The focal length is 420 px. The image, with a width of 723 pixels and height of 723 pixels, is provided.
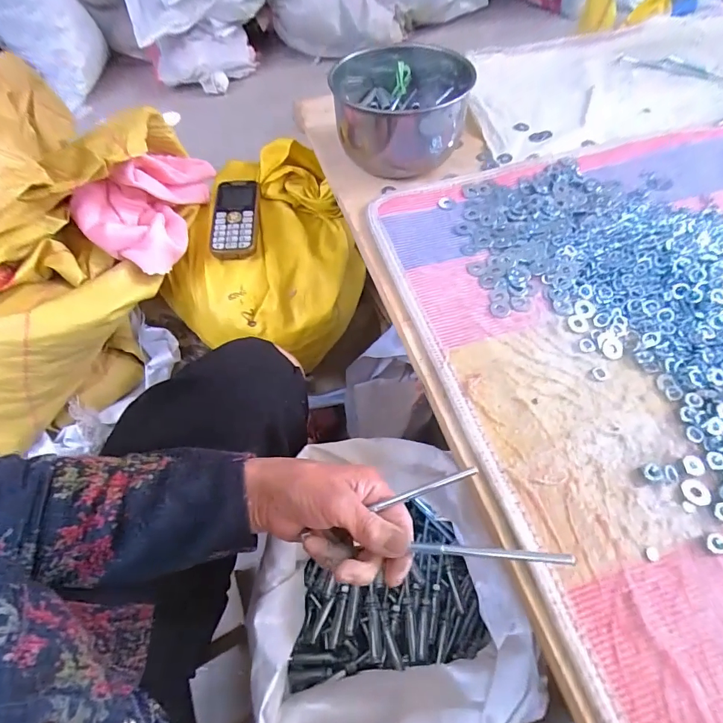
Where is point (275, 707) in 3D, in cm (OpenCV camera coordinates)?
(-7.3, 29.5, 36.0)

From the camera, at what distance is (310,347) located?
570 millimetres

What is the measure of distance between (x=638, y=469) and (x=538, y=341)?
129 millimetres

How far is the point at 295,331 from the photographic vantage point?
20.66 inches

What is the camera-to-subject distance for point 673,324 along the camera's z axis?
38.3cm

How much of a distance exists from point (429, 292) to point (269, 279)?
210mm

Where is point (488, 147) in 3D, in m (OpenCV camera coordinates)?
(0.171, -0.290, 0.572)

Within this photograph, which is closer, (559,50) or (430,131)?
(430,131)

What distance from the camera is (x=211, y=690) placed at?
66.7 centimetres

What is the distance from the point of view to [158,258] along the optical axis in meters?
0.499

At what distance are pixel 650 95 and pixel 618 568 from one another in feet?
2.345

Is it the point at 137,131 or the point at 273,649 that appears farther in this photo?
the point at 137,131

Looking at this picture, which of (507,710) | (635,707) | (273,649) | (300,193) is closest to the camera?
(635,707)

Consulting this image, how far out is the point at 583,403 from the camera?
1.149 feet

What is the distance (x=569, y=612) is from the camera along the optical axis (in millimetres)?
273

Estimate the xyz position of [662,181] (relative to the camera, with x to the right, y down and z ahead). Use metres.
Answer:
(0.371, -0.222, 0.521)

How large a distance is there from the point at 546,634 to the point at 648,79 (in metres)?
0.817

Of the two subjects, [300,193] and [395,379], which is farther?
[395,379]

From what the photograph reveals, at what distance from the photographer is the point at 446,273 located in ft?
1.426

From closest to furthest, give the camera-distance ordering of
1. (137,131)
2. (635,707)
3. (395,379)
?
(635,707) → (137,131) → (395,379)

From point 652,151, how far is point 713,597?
0.527 metres

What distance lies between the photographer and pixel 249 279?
52.8cm

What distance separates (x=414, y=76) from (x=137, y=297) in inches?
18.49
